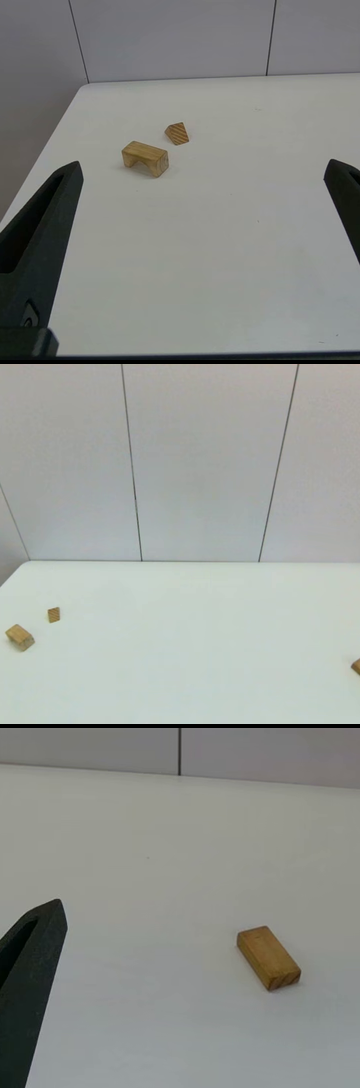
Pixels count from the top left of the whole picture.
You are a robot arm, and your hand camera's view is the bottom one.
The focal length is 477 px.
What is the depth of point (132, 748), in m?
0.619
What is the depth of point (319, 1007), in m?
0.352
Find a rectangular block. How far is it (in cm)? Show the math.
Pixel: (269, 958)
Edges: (252, 968), (283, 947)
Span in pixels = sqrt((283 - 252)^2 + (968 - 947)^2) = 37 px
Real span: about 3.1 cm
Depth = focal length * real span / span in pixels = 477 * 3.1 / 37 = 40.0 cm
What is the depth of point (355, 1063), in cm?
31.4
